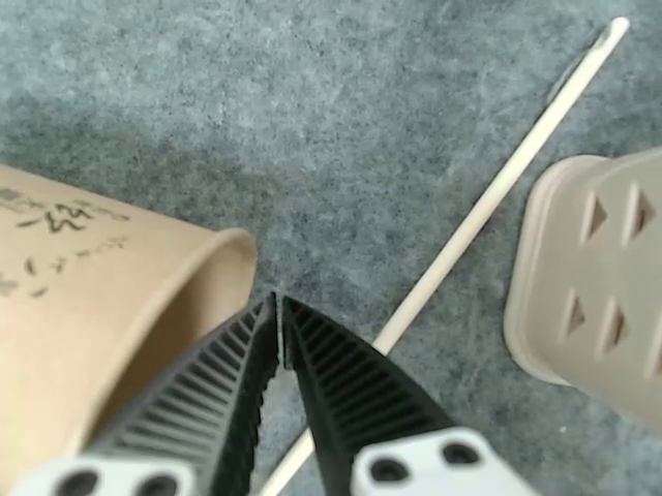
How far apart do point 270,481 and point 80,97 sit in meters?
0.134

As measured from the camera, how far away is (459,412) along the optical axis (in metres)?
0.158

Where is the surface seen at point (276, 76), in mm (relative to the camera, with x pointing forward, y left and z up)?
(146, 17, 54)

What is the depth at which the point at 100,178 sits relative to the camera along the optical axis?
0.478 feet

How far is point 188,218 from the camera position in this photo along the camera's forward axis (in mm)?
147

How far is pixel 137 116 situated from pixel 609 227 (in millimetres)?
140

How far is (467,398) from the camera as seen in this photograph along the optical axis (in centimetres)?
15.8

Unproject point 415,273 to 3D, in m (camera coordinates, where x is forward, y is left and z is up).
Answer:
(0.153, -0.028, -0.007)

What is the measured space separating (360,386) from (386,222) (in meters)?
0.070

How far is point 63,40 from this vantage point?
5.61 inches

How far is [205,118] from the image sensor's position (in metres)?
0.146

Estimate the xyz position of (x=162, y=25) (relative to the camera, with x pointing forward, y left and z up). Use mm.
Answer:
(143, 51, 69)

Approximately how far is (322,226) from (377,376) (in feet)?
0.218

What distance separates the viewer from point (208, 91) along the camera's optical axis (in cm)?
14.5

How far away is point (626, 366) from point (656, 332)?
1.1 cm

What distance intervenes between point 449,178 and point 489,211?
17 millimetres

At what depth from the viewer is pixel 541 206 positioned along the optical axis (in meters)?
0.155

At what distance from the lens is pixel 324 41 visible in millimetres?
146
